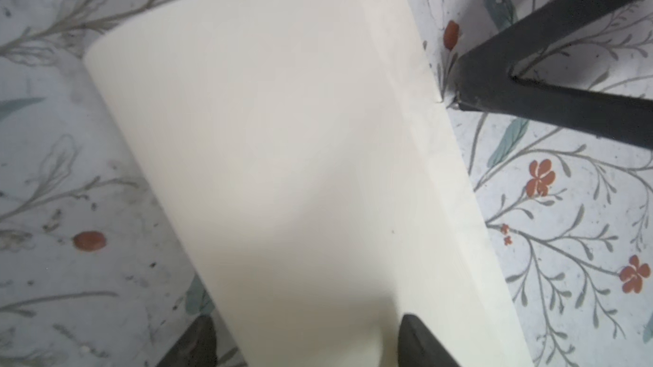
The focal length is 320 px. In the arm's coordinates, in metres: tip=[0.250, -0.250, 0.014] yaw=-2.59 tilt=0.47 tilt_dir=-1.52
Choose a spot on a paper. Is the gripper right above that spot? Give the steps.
Paper: pixel (272, 98)
Where the gripper would land: (295, 311)
Offset right in the picture ≈ -0.009 m
Offset up in the picture ≈ 0.064 m
Picture right, in the arm's axes = (cos(yaw), sin(yaw)) = (cos(-2.59), sin(-2.59)) = (-0.852, -0.524)
Picture up, in the arm's axes = (-sin(yaw), cos(yaw)) = (0.524, -0.852)
Move = offset right * picture right + offset up * picture up = -0.009 * (-0.852, -0.524) + 0.064 * (0.524, -0.852) = (0.041, -0.050) m
Target = tip + move = (0.250, -0.250) + (0.041, -0.050) = (0.291, -0.300) m
Length of the move = sqrt(0.041^2 + (-0.050)^2) = 0.065 m
Lined up (within 0.02 m)? 0.065 >= 0.02, so no
